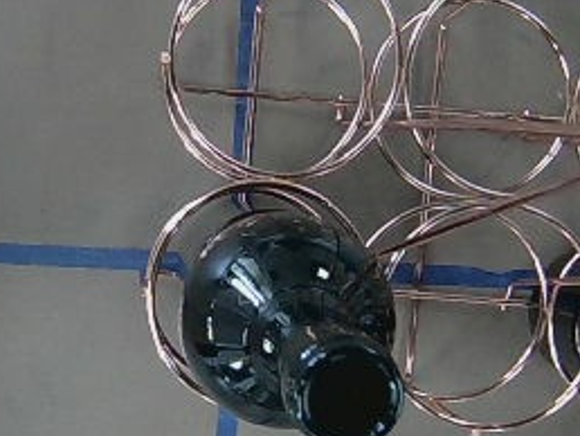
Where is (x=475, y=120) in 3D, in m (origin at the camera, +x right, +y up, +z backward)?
(0.086, 0.045, -0.514)

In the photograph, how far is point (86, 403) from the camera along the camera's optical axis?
0.492m

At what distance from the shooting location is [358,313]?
0.333 metres

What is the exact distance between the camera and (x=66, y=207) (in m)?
0.491

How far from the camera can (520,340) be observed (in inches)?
20.49

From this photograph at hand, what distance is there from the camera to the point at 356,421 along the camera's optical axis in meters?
0.253

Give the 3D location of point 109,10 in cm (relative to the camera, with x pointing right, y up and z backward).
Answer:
(-8.5, 9.8, -49.3)

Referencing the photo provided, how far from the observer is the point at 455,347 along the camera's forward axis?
516 millimetres

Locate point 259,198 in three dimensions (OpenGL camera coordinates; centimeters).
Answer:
(-1.4, 0.9, -49.8)

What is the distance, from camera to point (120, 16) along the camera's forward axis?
1.621 feet

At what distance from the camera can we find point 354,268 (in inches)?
13.53

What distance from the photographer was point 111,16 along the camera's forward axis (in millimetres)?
494

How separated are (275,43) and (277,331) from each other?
0.723ft

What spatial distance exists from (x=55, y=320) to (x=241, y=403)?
7.11 inches

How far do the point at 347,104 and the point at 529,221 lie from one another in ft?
0.343

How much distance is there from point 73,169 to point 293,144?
105mm

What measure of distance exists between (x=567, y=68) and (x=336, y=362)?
0.301 meters

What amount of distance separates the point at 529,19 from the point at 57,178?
233mm
